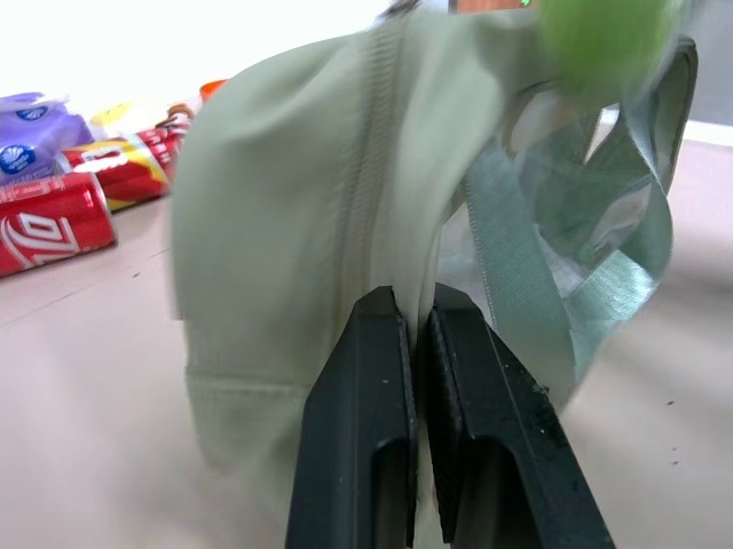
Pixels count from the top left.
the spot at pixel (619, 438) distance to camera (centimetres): 19.0
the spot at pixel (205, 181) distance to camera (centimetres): 10.2
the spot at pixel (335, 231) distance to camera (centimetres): 10.4
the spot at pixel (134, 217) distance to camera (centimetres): 36.8
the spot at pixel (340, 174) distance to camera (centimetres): 10.0
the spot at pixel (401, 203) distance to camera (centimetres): 9.2
